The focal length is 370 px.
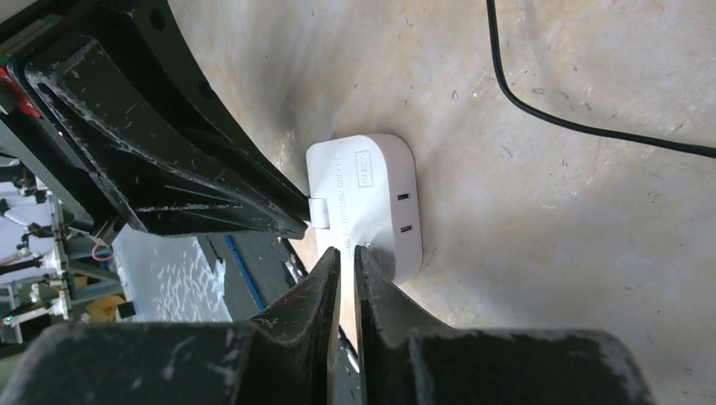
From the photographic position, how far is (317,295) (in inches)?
3.81

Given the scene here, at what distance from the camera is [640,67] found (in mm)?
89

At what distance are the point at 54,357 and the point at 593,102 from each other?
11.9cm

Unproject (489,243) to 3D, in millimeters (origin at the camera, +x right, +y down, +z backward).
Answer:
(45, 13, -126)

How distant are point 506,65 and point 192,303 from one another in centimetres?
37.8

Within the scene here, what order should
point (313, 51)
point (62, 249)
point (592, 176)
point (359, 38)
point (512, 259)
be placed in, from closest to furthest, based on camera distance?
point (592, 176)
point (512, 259)
point (359, 38)
point (313, 51)
point (62, 249)

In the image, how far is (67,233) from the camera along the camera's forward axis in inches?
99.93

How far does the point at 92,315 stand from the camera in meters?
3.217

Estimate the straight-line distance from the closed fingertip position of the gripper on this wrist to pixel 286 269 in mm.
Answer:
96

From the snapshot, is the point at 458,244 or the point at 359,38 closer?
the point at 458,244

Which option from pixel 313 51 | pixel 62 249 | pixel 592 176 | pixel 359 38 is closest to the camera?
pixel 592 176

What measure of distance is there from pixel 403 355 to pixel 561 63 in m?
0.098

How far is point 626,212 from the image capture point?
0.313ft

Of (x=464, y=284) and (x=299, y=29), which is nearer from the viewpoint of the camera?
(x=464, y=284)

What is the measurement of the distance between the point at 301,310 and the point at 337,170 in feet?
0.264

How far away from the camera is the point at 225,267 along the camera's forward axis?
29.5 cm

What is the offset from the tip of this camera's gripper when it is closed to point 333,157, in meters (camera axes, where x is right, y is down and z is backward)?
(-0.007, -0.041, -0.009)

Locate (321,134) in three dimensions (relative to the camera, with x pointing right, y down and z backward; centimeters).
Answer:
(-1.9, -3.6, -18.8)

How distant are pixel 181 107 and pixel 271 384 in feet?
0.474

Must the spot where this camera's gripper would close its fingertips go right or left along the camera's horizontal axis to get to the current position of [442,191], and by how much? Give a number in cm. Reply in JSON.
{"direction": "right", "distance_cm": 3.6}

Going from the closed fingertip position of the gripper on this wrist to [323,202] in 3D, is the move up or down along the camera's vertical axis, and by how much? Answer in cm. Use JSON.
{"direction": "up", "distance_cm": 2.1}

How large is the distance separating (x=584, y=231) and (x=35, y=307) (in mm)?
3442

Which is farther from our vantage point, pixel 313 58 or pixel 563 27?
pixel 313 58

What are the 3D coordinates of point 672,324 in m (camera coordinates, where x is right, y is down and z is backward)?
(0.080, 0.030, -0.091)

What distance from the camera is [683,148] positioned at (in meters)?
0.083

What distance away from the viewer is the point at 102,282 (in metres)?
3.296

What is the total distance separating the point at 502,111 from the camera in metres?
0.116
